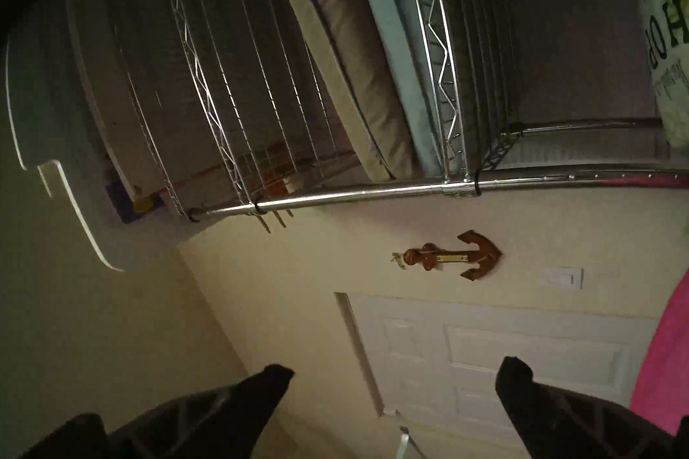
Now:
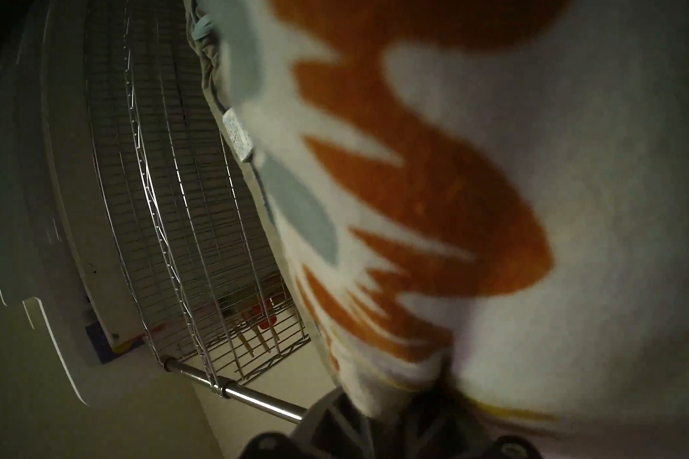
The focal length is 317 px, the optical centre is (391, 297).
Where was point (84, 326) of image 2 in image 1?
[104, 186]
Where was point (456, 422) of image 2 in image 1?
out of view
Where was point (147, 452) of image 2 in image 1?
[171, 374]
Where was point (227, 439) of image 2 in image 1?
[248, 353]
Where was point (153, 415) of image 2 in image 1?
[173, 336]
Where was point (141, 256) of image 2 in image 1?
[158, 111]
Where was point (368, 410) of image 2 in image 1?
out of view
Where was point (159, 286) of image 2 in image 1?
[176, 141]
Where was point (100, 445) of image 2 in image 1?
[122, 372]
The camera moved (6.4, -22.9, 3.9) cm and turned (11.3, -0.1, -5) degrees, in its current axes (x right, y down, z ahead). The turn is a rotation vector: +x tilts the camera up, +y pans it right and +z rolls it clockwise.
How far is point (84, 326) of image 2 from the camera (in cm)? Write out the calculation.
Match in image 1: (104, 186)
Lens distortion: too large to triangulate
Depth by eye ≈ 55.5 cm
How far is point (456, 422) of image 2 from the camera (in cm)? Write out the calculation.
Match in image 1: out of view, so can't triangulate
Depth by eye ≈ 8.6 cm
